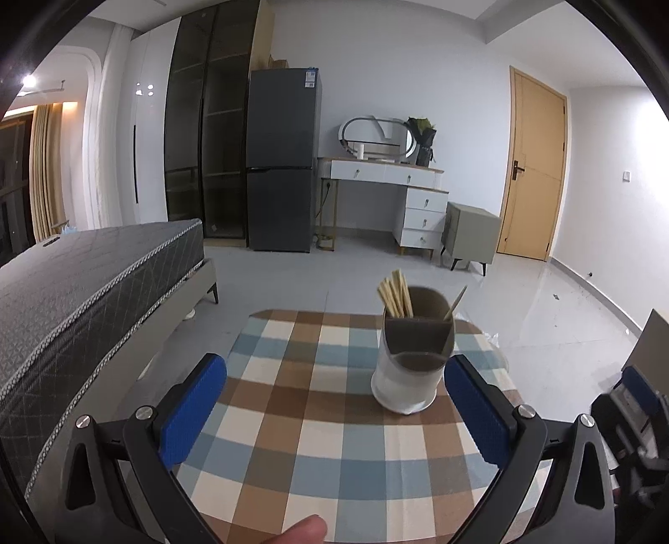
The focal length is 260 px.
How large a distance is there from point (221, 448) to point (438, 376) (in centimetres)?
32.9

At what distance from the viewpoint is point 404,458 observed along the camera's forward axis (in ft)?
0.975

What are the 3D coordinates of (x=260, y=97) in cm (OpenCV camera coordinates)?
(-50.6, -129.2, 138.2)

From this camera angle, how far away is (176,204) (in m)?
1.857

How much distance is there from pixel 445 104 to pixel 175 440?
2.606 meters

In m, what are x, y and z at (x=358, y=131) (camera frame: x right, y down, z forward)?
(0.207, -1.305, 1.912)

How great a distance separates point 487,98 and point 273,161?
6.927 ft

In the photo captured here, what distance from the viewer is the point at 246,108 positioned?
1.438 metres

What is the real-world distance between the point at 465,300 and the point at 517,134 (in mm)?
1951

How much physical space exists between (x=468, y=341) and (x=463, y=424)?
0.246 metres

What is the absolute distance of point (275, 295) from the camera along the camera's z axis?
137.6cm

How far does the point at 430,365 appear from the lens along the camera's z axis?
335mm

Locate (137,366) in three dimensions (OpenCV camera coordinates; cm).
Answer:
(-62.9, 26.0, 62.2)

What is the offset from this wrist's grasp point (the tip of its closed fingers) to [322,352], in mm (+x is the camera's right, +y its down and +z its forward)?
(-23, 98, 371)

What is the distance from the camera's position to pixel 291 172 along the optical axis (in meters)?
1.656

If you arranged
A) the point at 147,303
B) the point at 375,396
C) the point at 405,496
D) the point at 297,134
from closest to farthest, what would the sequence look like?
the point at 405,496 → the point at 375,396 → the point at 147,303 → the point at 297,134

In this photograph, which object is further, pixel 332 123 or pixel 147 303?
pixel 332 123

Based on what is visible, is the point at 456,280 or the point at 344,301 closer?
the point at 344,301

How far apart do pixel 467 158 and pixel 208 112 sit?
2281 mm

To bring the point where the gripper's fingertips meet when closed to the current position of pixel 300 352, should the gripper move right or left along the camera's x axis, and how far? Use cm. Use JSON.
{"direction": "left", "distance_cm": 6.5}

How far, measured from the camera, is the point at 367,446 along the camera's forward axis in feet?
1.047

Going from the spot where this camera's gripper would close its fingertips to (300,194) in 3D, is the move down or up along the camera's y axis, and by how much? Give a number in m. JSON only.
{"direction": "up", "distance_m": 0.673}

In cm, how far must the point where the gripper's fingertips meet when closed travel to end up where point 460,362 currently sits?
6.4

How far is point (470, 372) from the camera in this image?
0.089m

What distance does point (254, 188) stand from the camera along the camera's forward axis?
1703mm

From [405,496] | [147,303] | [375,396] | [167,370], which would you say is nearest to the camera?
[405,496]

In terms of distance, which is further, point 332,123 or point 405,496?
point 332,123
